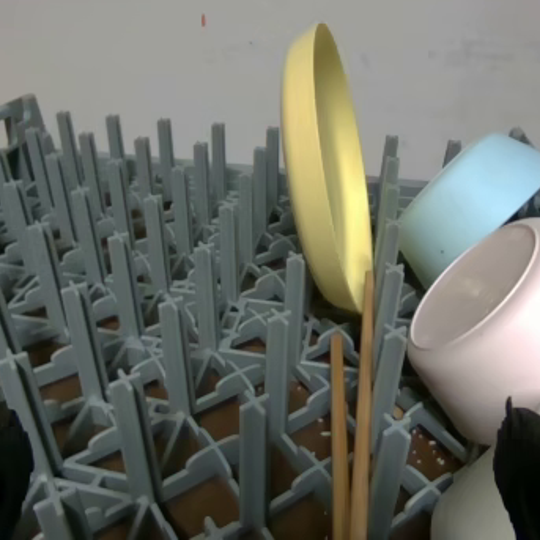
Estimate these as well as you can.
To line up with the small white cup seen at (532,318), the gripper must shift right.
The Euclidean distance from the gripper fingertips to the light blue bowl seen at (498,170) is 27 cm.
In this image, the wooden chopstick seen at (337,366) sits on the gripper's right.
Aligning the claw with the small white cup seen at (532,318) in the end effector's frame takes 11 cm right and 4 cm down.
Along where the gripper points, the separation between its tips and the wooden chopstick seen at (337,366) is 16 cm.
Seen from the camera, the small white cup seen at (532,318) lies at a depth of 21 cm.
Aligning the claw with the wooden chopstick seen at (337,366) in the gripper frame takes 5 cm right and 11 cm down.
